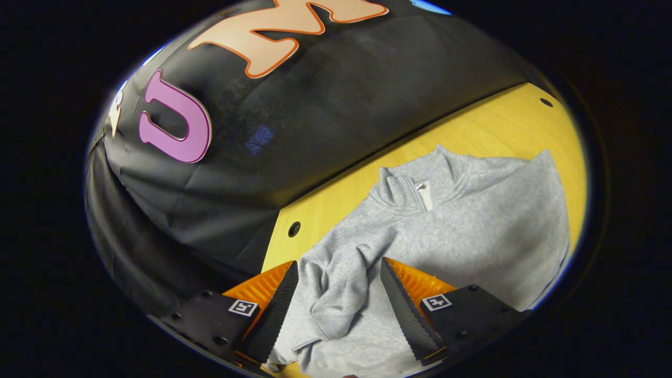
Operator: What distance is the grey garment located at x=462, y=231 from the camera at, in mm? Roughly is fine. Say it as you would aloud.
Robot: One hundred sixty-one millimetres.
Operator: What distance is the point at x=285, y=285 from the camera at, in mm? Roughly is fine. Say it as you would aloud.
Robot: One hundred two millimetres.
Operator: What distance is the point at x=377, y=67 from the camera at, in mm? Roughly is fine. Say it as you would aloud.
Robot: Two hundred thirty-five millimetres.
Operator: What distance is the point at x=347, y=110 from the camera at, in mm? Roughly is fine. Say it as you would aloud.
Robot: Three hundred fifteen millimetres.
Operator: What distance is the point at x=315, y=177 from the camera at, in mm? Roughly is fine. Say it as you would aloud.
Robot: Four hundred sixty-three millimetres.
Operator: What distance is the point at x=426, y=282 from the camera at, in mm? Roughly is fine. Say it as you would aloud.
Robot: Ninety-two millimetres.
